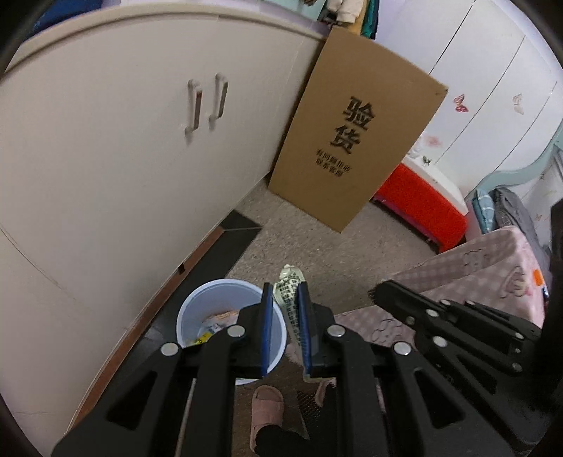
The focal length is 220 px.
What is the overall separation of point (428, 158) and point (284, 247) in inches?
45.27

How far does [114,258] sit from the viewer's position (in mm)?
320

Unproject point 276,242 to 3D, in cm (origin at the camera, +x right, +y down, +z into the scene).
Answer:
(-2.9, 3.1, 90.8)

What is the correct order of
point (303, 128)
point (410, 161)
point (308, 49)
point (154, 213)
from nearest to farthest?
1. point (154, 213)
2. point (308, 49)
3. point (303, 128)
4. point (410, 161)

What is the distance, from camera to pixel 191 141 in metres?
0.371

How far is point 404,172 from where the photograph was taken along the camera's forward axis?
102.8 centimetres

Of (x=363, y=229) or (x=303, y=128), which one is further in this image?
(x=363, y=229)

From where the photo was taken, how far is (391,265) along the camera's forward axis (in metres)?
1.046

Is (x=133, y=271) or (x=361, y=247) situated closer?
(x=133, y=271)

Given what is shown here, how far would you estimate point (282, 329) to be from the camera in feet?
1.506

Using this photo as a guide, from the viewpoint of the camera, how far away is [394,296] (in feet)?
0.397

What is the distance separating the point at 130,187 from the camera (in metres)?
0.282

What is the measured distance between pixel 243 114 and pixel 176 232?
0.349m

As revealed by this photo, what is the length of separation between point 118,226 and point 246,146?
44.5cm

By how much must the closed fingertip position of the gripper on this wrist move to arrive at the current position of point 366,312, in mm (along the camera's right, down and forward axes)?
(157, 111, 237)

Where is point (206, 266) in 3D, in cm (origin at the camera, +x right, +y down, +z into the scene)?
(-28.0, 11.7, 75.7)

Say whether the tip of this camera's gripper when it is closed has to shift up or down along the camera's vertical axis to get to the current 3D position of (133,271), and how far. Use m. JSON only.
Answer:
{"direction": "down", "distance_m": 0.048}

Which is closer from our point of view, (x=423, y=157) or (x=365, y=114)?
(x=365, y=114)

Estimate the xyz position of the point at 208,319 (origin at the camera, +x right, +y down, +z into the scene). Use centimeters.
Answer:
(-22.8, 25.8, 60.0)

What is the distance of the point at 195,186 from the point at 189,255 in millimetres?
313

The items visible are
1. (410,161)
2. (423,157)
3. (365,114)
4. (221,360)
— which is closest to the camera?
(221,360)

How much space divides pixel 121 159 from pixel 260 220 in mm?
728

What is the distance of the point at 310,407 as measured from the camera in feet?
1.781

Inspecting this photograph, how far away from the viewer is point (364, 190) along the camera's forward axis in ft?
2.771

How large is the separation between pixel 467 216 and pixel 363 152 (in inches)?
40.86

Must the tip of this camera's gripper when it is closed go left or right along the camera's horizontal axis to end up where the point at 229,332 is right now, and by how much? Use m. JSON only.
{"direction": "left", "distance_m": 0.021}

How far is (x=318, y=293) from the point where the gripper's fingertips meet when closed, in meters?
0.745
